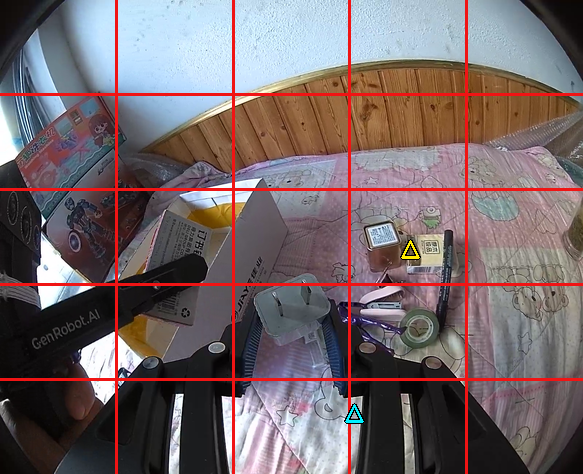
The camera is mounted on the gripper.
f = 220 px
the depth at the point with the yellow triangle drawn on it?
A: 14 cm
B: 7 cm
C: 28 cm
C

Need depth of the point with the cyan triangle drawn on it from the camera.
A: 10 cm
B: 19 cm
B

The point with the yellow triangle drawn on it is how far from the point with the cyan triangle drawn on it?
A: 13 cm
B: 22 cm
B

